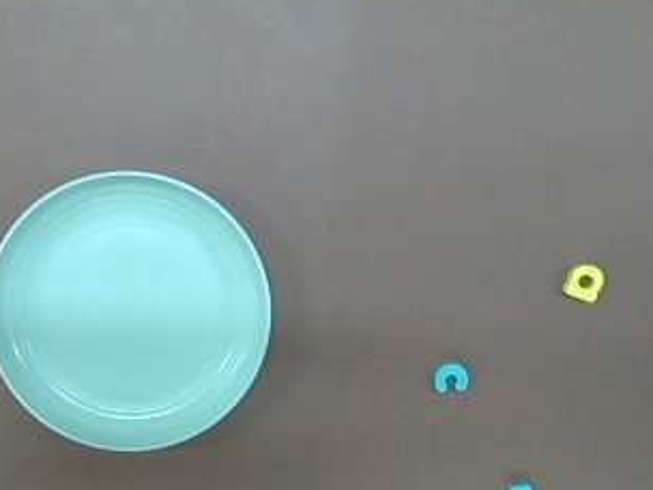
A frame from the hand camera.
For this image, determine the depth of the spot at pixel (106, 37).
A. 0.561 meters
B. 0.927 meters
A
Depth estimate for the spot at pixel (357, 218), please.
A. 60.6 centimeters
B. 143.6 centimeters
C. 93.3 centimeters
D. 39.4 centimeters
A
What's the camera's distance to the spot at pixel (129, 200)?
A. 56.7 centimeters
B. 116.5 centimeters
A
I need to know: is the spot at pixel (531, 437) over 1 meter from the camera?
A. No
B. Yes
A
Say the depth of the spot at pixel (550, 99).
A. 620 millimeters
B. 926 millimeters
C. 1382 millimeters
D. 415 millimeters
A
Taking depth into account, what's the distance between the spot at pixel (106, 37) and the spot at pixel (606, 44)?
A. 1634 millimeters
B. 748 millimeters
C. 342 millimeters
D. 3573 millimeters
C
